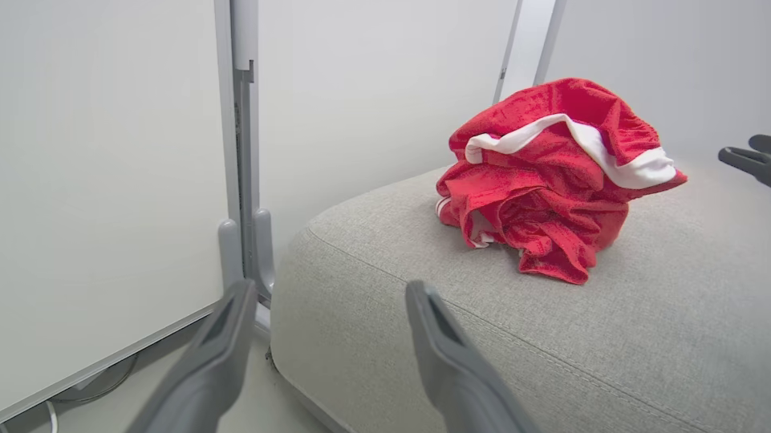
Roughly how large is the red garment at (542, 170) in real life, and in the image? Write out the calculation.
Real size ~ 18.9 cm
Edges: (483, 111), (613, 240)
Size in the image = sqrt((613 - 483)**2 + (240 - 111)**2) = 183 px
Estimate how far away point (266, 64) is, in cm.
65.3
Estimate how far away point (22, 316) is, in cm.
50.3
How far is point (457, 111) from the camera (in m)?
1.241
